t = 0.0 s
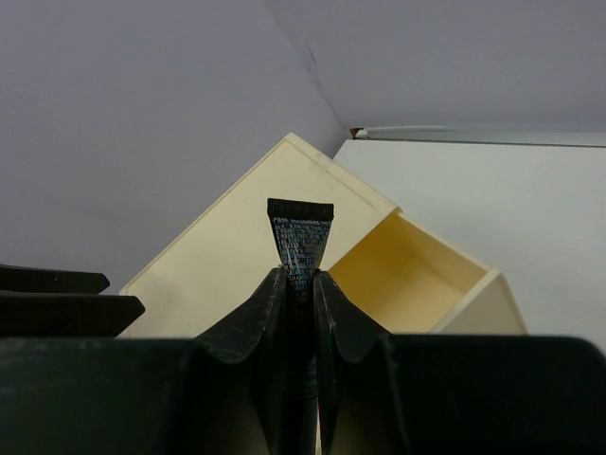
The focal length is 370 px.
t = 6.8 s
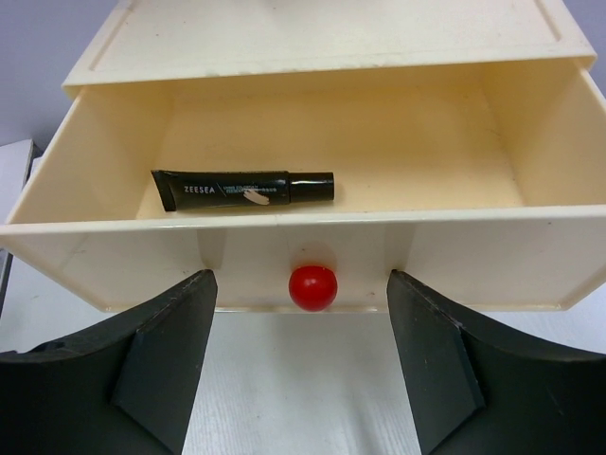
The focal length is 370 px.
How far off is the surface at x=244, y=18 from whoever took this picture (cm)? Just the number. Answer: 19.7
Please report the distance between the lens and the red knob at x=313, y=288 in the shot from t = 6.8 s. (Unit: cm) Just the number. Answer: 13.8
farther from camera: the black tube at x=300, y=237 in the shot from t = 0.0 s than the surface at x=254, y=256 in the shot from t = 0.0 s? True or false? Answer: false
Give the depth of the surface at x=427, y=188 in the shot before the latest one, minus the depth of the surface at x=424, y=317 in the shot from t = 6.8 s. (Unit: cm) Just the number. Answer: 43.6
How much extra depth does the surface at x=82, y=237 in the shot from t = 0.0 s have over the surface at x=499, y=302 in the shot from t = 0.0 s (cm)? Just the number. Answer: 33.3
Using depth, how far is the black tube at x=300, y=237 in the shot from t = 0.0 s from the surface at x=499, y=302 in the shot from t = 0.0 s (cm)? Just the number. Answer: 10.9
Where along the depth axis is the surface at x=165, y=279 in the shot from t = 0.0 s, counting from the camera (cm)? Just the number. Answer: 32.8
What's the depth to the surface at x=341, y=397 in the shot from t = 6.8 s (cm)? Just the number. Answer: 30.2
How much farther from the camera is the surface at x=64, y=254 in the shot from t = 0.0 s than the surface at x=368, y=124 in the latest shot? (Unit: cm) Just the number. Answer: 25.3
